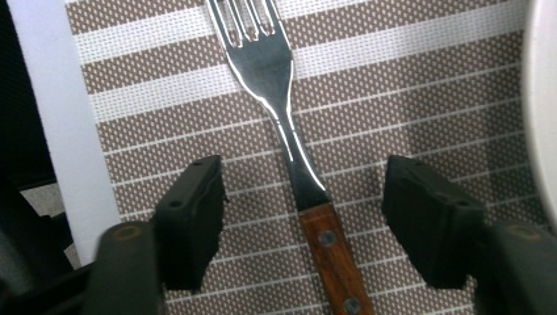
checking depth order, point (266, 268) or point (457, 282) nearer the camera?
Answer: Point (457, 282).
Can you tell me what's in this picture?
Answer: A fork with a wooden handle lies on a brown and white striped woven mat between two black gripper fingers, with the edge of a white round object at the right.
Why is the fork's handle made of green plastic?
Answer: It isn't; it's brown wood.
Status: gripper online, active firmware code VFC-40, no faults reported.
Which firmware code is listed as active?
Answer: The active firmware code is VFC-40.
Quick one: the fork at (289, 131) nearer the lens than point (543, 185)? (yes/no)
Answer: No.
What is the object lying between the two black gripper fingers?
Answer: A fork.
